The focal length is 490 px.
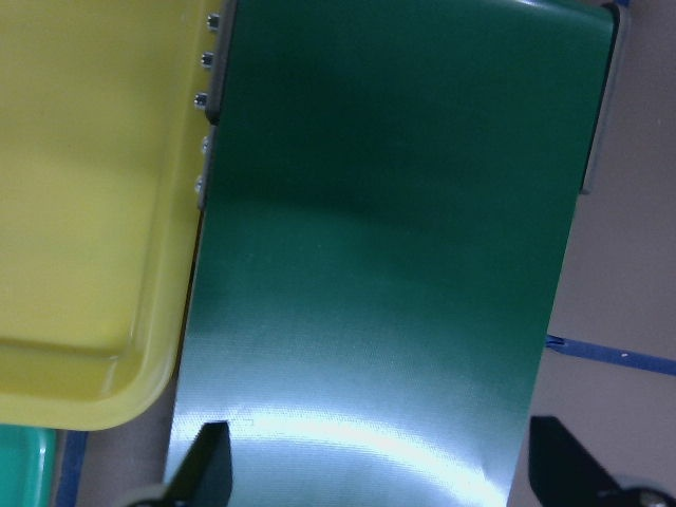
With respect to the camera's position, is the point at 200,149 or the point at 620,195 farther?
the point at 620,195

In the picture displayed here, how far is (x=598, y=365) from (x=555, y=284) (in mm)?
128

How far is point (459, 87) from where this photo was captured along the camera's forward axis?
7.61 inches

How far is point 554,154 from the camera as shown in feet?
0.669

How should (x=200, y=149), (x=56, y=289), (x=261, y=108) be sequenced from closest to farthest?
(x=261, y=108)
(x=200, y=149)
(x=56, y=289)

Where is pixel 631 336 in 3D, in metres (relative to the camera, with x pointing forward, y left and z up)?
(0.306, -0.181, -0.054)

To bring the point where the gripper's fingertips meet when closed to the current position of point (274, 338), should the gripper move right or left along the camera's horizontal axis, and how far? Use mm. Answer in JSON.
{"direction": "left", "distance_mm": 38}

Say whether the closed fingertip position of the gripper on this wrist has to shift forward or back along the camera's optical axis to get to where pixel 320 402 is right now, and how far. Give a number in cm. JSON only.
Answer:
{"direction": "forward", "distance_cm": 4.0}

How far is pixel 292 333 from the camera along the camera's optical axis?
193 mm

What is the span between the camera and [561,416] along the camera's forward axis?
0.997ft

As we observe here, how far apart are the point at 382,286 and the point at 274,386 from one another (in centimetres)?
5.9

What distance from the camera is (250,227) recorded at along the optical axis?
0.607 feet

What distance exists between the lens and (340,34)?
18.2 cm

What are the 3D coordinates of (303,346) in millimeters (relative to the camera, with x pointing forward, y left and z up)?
(195, 16, -39)

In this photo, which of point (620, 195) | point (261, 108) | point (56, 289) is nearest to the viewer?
point (261, 108)

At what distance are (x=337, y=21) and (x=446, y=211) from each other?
0.276 ft

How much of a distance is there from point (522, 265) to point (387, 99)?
3.54 inches

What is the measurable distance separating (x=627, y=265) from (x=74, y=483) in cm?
33.6

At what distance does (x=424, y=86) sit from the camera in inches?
7.50

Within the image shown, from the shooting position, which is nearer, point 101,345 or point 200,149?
point 200,149

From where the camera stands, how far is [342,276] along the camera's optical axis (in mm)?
194

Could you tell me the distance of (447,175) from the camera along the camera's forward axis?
197 mm

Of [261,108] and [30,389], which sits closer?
[261,108]

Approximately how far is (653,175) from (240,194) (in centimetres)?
25.4

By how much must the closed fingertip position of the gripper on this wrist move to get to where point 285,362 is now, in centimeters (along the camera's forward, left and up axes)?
(3.5, 3.4, 1.5)

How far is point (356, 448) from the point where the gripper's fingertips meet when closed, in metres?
0.051

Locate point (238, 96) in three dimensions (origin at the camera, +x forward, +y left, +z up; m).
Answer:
(0.178, 0.039, 0.056)
